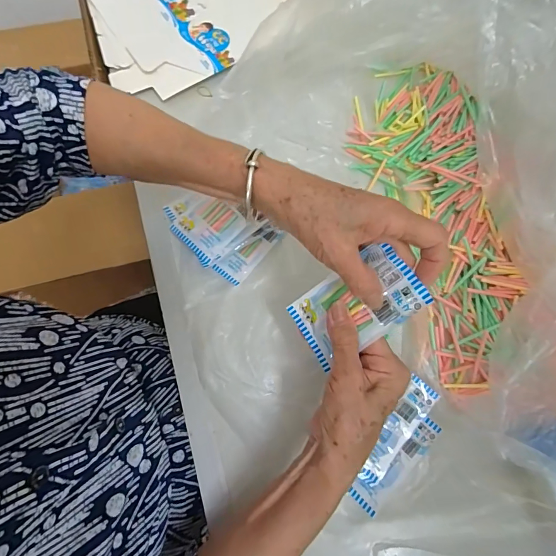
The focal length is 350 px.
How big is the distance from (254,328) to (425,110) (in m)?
0.347

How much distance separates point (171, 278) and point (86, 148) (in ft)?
0.540

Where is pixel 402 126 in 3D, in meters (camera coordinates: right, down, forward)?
(0.158, -0.192, 0.446)

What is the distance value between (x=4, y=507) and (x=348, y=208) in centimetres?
24.7

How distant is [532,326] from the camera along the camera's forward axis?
29.9 cm

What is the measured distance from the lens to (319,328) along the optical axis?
296 millimetres

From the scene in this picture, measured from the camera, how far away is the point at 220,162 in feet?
0.811

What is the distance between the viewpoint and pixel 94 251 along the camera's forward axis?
0.528 metres

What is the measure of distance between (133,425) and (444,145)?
45.4 cm

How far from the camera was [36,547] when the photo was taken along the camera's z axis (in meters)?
0.192

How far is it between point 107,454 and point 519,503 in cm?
33.1

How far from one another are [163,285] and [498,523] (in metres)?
0.380

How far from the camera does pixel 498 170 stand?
0.335 m

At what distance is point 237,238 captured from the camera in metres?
0.382

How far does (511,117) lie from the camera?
1.040 ft

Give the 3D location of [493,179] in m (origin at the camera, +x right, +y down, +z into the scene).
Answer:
(0.208, -0.095, 0.340)

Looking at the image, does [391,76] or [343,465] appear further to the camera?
[391,76]

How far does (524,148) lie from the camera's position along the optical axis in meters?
0.316

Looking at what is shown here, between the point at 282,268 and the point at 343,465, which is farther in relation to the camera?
the point at 282,268

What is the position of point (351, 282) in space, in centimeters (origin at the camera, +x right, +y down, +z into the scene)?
(5.1, 0.3, 24.4)

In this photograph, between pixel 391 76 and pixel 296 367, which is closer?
pixel 296 367

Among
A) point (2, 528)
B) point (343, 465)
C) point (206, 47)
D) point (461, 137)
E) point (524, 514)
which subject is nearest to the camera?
point (2, 528)

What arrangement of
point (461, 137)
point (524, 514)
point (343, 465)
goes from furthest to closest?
1. point (461, 137)
2. point (524, 514)
3. point (343, 465)
